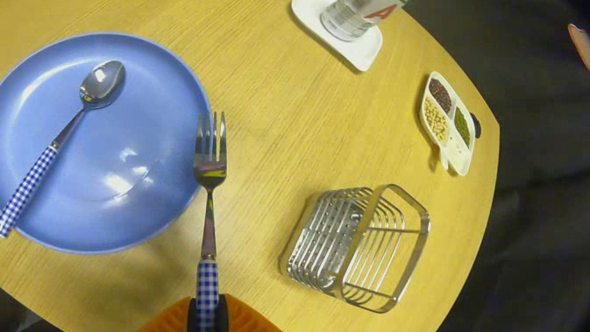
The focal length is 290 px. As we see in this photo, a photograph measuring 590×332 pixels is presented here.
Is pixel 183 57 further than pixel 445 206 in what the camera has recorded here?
No

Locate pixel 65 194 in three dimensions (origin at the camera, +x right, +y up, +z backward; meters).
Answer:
(-0.181, -0.023, -0.175)

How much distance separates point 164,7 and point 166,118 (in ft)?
0.556

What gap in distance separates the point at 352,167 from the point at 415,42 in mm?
357

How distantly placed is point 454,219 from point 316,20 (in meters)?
0.395

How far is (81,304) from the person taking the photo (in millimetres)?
165

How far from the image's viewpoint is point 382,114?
14.37 inches

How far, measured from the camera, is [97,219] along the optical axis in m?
0.182

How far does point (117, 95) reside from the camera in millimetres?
210

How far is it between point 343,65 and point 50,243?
0.383 metres

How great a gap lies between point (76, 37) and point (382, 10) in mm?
325

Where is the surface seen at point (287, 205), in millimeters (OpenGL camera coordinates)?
(-6, -43, -275)

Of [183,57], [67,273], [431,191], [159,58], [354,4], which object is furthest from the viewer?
[431,191]

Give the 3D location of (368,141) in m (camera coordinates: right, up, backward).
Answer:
(0.091, 0.034, -0.342)

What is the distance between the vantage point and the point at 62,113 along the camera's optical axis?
18.4 cm

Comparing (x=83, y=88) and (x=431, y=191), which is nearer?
(x=83, y=88)

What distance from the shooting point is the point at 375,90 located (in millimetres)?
369

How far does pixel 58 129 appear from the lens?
18.1 centimetres

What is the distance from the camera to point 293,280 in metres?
0.265

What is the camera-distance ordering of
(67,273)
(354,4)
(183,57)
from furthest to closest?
(354,4) > (183,57) > (67,273)

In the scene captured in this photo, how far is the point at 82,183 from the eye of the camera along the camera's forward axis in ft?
0.605

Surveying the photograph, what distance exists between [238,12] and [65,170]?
0.916 ft

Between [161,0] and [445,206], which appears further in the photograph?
[445,206]
